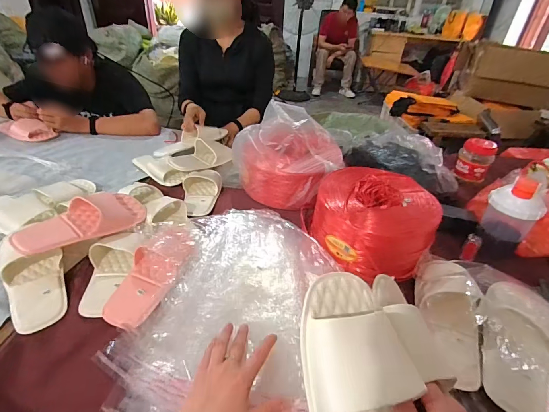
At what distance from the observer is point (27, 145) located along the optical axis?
1099 millimetres

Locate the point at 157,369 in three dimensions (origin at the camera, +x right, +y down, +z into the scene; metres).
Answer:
(-0.157, 0.219, 0.422)

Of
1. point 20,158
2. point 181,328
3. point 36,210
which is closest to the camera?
point 181,328

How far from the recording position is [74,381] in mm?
495

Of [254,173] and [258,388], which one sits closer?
[258,388]

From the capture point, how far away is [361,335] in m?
0.327

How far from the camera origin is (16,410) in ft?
1.589

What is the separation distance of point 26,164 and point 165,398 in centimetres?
91.2

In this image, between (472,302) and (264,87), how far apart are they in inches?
45.68

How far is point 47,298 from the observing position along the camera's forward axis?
1.866 ft

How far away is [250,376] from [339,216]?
339 millimetres

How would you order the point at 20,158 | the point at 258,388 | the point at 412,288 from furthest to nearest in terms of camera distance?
the point at 20,158 → the point at 412,288 → the point at 258,388

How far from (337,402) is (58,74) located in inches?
58.81

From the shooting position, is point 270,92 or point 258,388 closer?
point 258,388

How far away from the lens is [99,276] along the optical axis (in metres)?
0.621

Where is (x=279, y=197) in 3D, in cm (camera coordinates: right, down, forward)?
(1.5, -2.3, 85.8)

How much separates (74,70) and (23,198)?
2.759 feet

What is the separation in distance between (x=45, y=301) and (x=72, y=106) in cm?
107.4

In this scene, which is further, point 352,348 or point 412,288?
point 412,288

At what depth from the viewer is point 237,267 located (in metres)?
0.577

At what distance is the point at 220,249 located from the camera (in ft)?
1.983

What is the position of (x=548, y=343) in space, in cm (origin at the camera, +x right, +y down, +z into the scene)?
(45.5, 22.9, 52.4)

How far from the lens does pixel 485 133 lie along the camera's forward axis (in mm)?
2304
